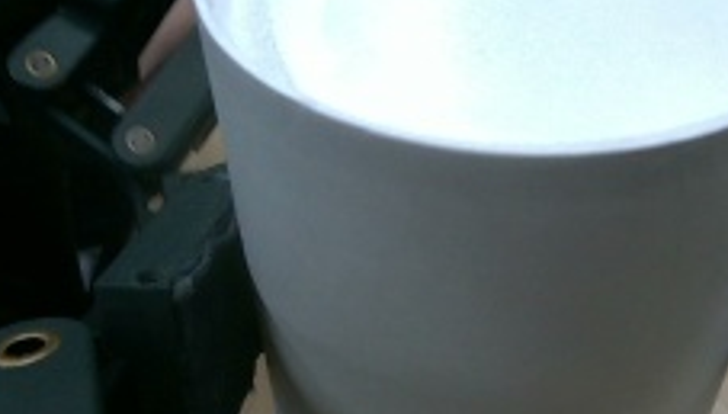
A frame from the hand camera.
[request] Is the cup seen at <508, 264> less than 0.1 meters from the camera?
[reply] Yes
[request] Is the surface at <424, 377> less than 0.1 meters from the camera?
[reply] Yes
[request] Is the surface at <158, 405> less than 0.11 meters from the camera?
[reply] Yes
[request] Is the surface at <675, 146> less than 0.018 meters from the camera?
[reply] No
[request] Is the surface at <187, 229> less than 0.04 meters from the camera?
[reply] No
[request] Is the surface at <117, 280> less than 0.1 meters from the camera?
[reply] Yes
